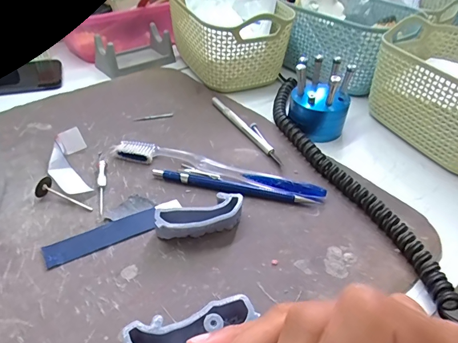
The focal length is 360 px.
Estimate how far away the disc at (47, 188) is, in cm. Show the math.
Edges: (34, 193), (92, 208)
True size parallel to the image plane ≈ 4.7 cm
Size in the image = √((92 − 34)² + (208 − 193)²) = 60 px
Distance from the camera = focal length × true size / size in the image = 360 × 4.7 / 60 = 28.2 cm
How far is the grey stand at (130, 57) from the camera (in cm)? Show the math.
Edges: (94, 62), (171, 43)
True size parallel to the image plane ≈ 10.8 cm
Size in the image = √((171 − 94)² + (62 − 43)²) = 79 px
Distance from the camera = focal length × true size / size in the image = 360 × 10.8 / 79 = 49.2 cm
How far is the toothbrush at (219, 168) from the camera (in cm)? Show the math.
Edges: (115, 146), (327, 192)
True size parallel to the image plane ≈ 19.0 cm
Size in the image = √((327 − 115)² + (192 − 146)²) = 217 px
Distance from the camera = focal length × true size / size in the image = 360 × 19.0 / 217 = 31.5 cm
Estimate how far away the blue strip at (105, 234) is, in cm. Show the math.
Edges: (43, 259), (154, 217)
True size parallel to the image plane ≈ 8.6 cm
Size in the image = √((154 − 43)² + (259 − 217)²) = 119 px
Distance from the camera = focal length × true size / size in the image = 360 × 8.6 / 119 = 26.0 cm
